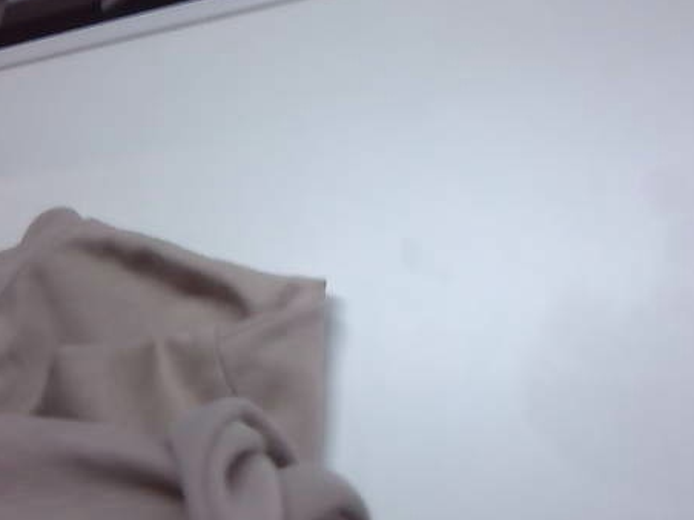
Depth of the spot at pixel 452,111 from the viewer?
0.262 metres
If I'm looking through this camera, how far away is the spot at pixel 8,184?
0.334 metres
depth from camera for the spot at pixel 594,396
0.204 metres
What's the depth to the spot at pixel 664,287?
0.210 metres
